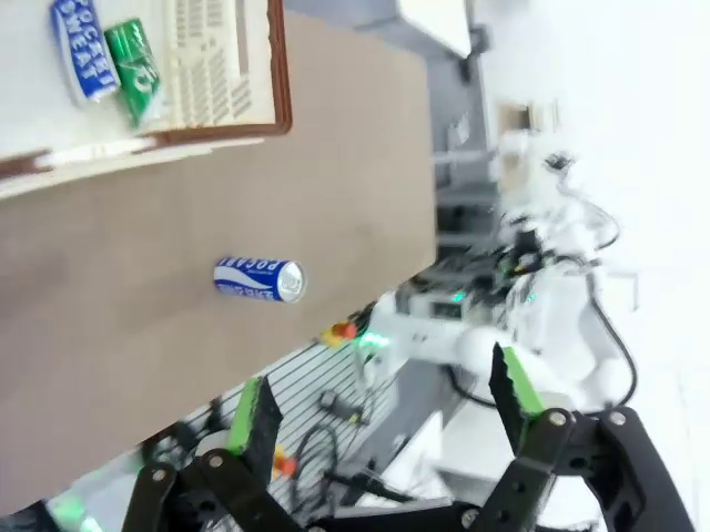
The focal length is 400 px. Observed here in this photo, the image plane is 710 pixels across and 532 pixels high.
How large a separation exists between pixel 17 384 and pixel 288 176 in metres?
0.506

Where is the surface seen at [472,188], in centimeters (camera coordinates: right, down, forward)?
(88.1, -63.9, 291.3)

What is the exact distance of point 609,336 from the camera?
811mm

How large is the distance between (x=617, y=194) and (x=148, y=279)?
179.95 inches

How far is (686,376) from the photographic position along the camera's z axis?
11.579ft

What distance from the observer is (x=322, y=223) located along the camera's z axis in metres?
0.733

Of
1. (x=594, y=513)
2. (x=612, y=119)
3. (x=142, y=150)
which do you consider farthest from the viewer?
(x=612, y=119)

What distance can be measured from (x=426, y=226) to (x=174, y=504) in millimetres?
1076

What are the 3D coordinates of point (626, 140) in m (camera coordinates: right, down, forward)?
(2.893, -1.425, 3.444)

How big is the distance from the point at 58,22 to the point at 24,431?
17.97 inches

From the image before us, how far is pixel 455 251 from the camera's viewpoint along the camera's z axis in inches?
117.21

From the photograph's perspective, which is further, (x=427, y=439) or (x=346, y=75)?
(x=427, y=439)

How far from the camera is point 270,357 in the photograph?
2.126ft

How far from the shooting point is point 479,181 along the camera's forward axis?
3.426 meters

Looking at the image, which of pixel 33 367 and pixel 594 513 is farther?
pixel 594 513

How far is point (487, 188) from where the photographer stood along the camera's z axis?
2901mm

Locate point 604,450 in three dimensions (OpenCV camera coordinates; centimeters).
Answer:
(6.7, 4.8, 8.7)

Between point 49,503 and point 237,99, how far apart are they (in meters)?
0.648

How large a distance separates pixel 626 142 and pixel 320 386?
422.1cm

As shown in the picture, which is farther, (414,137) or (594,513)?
(594,513)

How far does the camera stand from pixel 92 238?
0.387 meters

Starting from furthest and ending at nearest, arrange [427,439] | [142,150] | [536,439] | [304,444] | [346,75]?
[427,439]
[304,444]
[346,75]
[142,150]
[536,439]

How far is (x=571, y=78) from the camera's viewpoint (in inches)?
141.52
